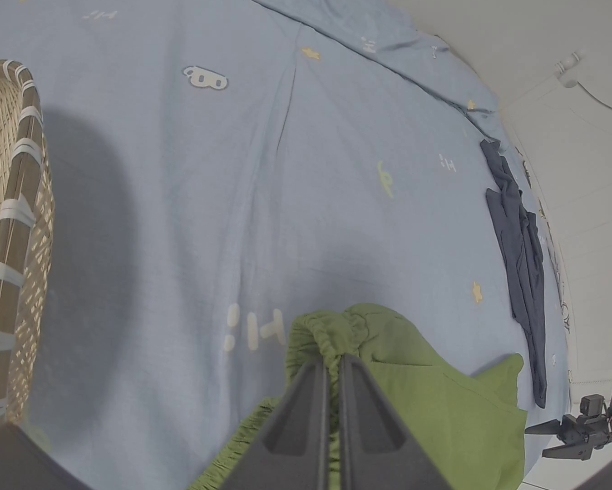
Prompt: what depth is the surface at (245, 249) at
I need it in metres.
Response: About 0.180 m

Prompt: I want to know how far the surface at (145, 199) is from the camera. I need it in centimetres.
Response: About 15.8 cm

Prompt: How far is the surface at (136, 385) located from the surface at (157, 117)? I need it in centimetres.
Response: About 21.1 cm

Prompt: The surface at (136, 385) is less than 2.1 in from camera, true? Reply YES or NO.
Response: NO

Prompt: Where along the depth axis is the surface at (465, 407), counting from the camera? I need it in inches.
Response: About 7.6 in

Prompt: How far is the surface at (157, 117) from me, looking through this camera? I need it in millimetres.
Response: About 178 mm

